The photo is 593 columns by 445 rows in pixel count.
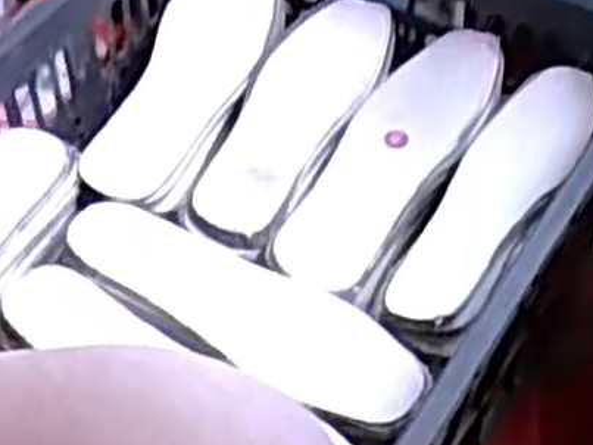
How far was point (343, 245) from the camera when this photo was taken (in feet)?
2.245

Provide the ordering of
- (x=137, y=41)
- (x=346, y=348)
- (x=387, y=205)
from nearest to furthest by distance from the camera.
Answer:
(x=346, y=348), (x=387, y=205), (x=137, y=41)

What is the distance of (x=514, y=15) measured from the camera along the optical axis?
77.5 centimetres

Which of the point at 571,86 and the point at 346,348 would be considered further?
the point at 571,86

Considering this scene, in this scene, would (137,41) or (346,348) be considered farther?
(137,41)

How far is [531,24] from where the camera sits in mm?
769

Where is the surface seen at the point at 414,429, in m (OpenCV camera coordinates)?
(0.054, 0.096, 0.541)

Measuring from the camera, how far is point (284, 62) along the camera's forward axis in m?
0.766

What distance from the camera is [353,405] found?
23.95 inches

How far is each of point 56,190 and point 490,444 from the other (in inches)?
14.22

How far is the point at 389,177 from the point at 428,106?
0.057 m

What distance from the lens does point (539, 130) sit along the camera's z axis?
744mm

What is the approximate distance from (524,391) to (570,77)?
0.247 m

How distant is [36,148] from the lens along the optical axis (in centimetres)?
70.8

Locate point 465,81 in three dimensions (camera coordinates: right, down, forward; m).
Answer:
(0.107, -0.089, 0.763)

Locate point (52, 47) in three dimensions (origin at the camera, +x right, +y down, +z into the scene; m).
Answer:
(-0.154, -0.109, 0.745)

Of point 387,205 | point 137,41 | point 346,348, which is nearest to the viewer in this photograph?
point 346,348

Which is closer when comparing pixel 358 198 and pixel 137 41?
pixel 358 198

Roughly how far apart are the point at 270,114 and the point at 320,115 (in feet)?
0.104

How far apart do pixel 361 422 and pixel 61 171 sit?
0.795 feet

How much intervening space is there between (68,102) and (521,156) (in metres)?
0.305

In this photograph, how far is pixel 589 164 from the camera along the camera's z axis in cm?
64.9

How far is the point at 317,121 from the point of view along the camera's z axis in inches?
29.48
